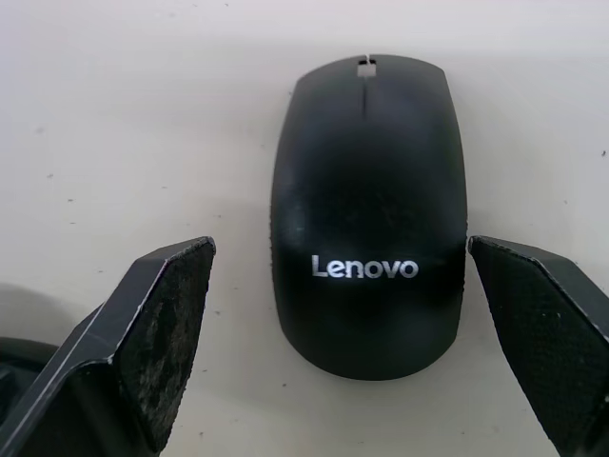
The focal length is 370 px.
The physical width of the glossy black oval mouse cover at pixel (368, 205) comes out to 5.3 cm.
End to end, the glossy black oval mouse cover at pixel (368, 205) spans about 9.0 cm.
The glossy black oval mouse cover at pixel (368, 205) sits 9.8 cm from the camera.
